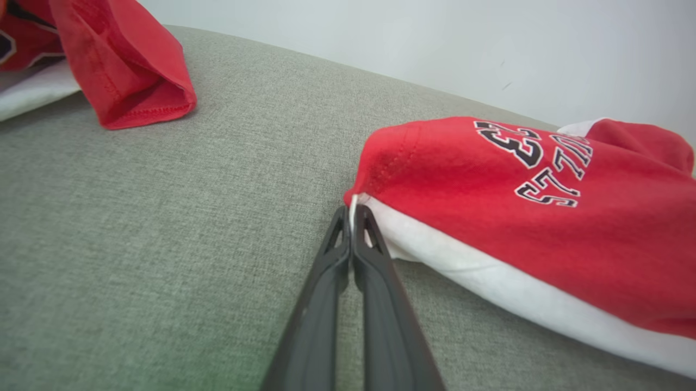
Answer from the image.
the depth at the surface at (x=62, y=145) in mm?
130
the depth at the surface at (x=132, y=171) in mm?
129
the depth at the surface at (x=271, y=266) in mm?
115
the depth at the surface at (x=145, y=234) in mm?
111
